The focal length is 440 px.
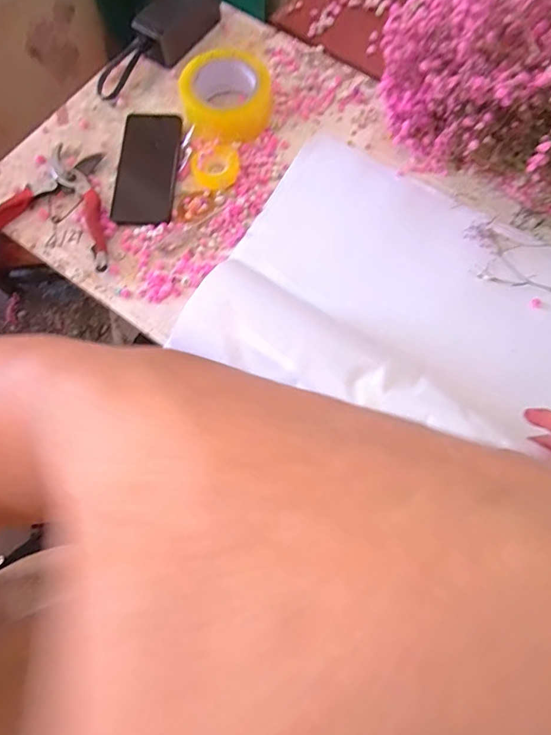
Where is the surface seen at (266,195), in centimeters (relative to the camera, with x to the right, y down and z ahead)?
(-1.2, -21.7, 56.2)

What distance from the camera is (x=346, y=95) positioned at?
2.026ft

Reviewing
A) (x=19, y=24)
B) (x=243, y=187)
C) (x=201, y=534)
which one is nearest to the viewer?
(x=201, y=534)

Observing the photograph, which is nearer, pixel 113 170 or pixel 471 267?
pixel 471 267

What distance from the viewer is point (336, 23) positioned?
2.191ft

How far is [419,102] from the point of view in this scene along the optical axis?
1.765 ft

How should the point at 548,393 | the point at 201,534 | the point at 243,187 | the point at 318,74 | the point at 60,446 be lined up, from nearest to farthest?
the point at 60,446, the point at 201,534, the point at 548,393, the point at 243,187, the point at 318,74

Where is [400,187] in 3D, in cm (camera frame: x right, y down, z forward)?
(15.8, -22.9, 56.2)

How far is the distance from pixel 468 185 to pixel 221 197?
1.031ft

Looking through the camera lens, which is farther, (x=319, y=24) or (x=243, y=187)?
(x=319, y=24)

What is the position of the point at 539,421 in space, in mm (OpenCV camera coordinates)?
(230, 47, 387)

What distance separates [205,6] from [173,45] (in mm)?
77

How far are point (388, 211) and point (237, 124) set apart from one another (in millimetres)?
226

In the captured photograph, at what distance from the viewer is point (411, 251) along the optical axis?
1.740 feet

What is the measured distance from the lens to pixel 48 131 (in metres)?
0.603

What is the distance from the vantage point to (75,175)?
562 millimetres

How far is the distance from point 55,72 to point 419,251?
941 mm

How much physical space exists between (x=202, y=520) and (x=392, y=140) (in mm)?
536

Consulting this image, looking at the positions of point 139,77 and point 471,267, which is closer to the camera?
point 471,267

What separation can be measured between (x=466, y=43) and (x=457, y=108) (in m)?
0.067

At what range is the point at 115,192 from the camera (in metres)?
0.558

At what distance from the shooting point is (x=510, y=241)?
52.0cm

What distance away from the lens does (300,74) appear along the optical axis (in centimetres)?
63.2
